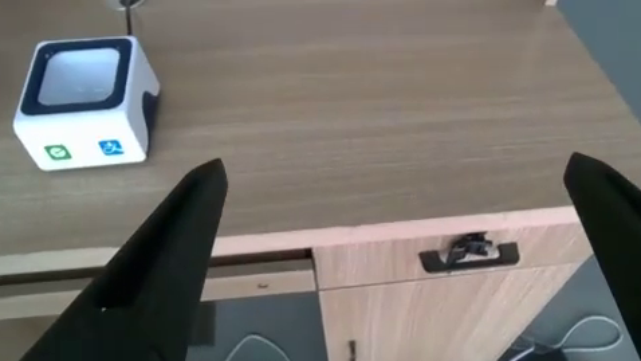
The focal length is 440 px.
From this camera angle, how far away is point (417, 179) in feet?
1.402

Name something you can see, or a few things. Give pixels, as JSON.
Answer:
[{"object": "scanner", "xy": [83, 101]}]

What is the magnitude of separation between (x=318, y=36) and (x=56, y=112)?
0.992 ft

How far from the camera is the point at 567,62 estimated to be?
1.751 ft

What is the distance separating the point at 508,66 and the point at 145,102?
41.9 cm

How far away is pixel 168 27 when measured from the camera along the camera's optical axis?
57.2 centimetres

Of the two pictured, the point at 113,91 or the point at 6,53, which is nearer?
the point at 113,91

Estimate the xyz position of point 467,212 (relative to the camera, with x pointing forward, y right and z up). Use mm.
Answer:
(408, 141, -31)

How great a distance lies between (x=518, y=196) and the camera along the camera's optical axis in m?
0.417

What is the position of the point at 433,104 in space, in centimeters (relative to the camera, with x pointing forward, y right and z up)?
(48.6, 12.9, 8.6)

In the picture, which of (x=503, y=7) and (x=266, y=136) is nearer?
(x=266, y=136)

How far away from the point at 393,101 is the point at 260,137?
153 mm

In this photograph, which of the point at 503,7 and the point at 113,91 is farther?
the point at 503,7

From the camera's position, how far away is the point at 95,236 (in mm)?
394

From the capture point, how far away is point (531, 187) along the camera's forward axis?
42.3cm

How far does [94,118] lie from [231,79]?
156 millimetres

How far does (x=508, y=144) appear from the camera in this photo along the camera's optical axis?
45.1 cm

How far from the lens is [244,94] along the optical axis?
1.622ft
